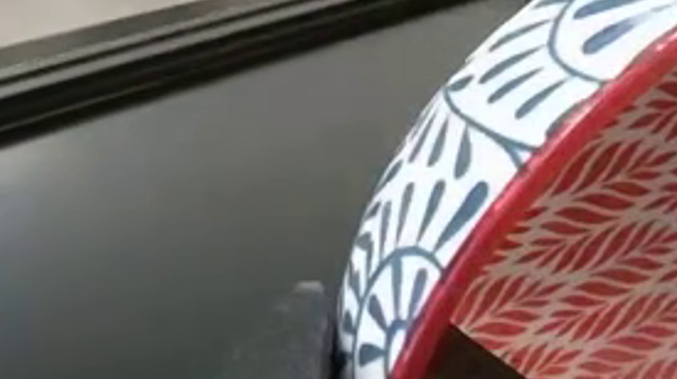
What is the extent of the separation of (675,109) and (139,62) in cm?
32.9

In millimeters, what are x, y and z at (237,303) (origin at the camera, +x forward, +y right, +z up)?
(332, -43, -48)

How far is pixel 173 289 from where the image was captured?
0.33 meters

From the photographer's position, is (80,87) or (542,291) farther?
(80,87)

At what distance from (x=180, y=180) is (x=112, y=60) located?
0.08 m

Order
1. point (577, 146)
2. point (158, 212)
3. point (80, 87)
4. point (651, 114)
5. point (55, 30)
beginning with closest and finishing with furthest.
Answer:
1. point (577, 146)
2. point (651, 114)
3. point (158, 212)
4. point (80, 87)
5. point (55, 30)

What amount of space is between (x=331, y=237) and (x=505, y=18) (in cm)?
21.9

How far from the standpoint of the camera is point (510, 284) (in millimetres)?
128

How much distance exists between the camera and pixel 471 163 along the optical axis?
82mm

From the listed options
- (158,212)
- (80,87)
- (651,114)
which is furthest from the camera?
(80,87)

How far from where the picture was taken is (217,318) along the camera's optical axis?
32.6cm

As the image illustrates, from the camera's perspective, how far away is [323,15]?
0.46 meters

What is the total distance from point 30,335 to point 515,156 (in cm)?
27.7

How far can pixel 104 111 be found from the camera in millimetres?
397

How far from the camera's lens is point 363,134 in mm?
413

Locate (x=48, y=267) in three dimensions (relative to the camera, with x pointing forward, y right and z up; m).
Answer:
(0.330, -0.124, -0.033)

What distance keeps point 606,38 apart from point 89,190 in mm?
316

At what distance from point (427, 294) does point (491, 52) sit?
1.32 inches

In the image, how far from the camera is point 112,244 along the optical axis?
34.3cm

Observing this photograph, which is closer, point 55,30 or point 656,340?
point 656,340

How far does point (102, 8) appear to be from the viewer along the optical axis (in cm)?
186.3

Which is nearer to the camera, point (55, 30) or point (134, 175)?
point (134, 175)

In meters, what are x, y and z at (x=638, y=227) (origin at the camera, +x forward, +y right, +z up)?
(0.130, 0.047, -0.006)
